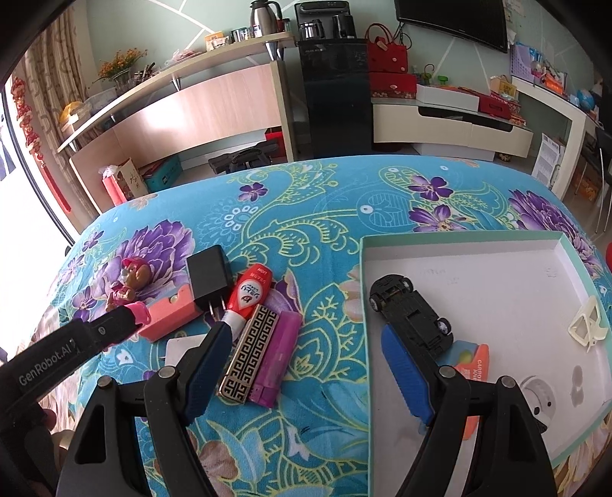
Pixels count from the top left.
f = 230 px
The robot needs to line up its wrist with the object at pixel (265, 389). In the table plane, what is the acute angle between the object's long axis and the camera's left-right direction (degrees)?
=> 74
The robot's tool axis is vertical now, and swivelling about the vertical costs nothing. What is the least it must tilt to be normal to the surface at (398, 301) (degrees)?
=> 7
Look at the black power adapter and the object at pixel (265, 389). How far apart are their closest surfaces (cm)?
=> 4.8
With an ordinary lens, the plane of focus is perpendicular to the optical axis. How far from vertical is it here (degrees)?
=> 47
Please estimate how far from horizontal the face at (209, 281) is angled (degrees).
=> 8
